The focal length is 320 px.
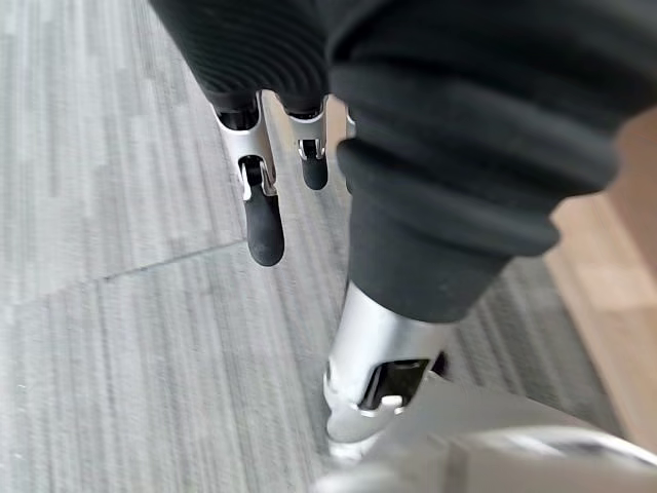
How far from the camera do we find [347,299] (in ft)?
0.249

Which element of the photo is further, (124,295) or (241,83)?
(124,295)

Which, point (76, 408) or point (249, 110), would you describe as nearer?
point (249, 110)

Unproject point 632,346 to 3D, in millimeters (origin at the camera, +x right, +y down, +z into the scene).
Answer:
(454, 126, 495)

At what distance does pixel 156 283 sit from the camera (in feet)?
2.049

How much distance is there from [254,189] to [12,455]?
786mm

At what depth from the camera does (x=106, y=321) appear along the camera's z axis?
613 mm

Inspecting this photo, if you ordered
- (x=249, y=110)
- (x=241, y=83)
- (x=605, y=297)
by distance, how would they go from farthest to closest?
(x=605, y=297), (x=249, y=110), (x=241, y=83)

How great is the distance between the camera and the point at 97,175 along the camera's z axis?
2.263 feet

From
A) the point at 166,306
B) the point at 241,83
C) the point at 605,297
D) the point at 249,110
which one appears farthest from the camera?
the point at 166,306

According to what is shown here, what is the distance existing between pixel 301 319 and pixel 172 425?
284 mm

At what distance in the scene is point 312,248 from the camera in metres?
0.623

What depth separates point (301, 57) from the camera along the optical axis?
2.92 inches

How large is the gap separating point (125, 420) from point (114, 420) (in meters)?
0.021

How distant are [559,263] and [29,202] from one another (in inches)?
41.26

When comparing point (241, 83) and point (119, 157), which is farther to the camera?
point (119, 157)

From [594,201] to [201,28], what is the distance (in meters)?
0.676

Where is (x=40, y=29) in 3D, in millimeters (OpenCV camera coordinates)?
(-747, -594, 798)

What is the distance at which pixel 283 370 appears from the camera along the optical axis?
573 mm

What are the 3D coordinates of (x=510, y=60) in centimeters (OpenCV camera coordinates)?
(2.4, -2.8, 4.5)

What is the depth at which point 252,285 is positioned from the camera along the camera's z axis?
61.3cm

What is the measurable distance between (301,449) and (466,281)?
1.877 ft

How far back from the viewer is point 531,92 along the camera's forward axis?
0.154 feet
